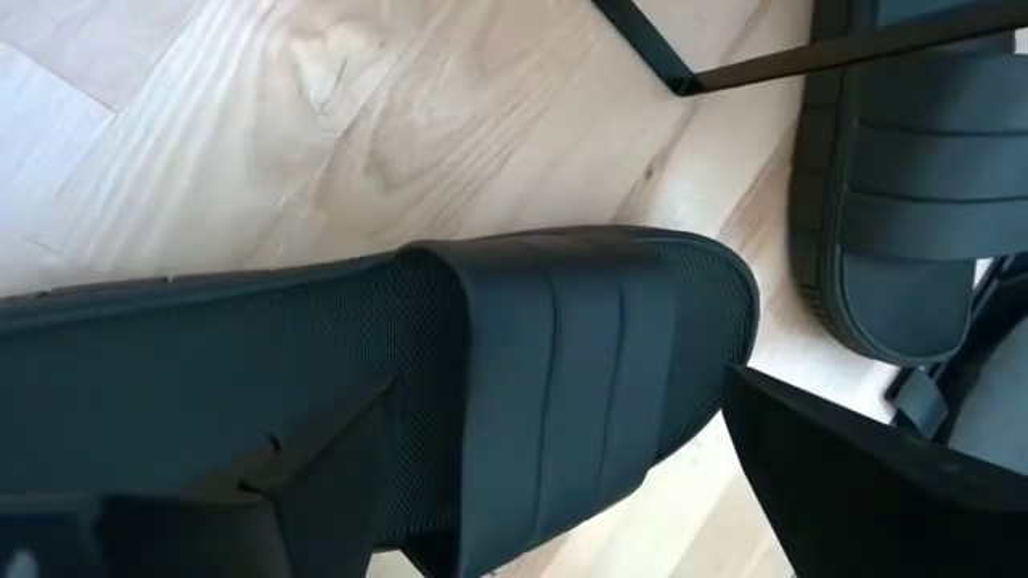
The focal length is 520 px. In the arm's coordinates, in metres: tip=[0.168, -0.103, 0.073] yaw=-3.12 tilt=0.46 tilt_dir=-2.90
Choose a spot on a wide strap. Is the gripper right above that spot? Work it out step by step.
Wide strap: pixel (572, 305)
Spot straight below the gripper: (500, 336)
Error right in the picture ≈ 0.023 m
Error up in the picture ≈ 0.005 m
Picture right, in the arm's axes = (cos(yaw), sin(yaw)) = (cos(-3.12), sin(-3.12)) = (-1.000, -0.022)
Picture up, in the arm's axes = (-sin(yaw), cos(yaw)) = (0.022, -1.000)
Move = error right * picture right + error up * picture up = 0.023 * (-1.000, -0.022) + 0.005 * (0.022, -1.000) = (-0.023, -0.006) m
New position = tip + move = (0.168, -0.103) + (-0.023, -0.006) = (0.145, -0.109) m
Distance to move = sqrt((-0.023)^2 + (-0.006)^2) = 0.024 m
Lined up (within 0.02 m)? 0.024 >= 0.02, so no
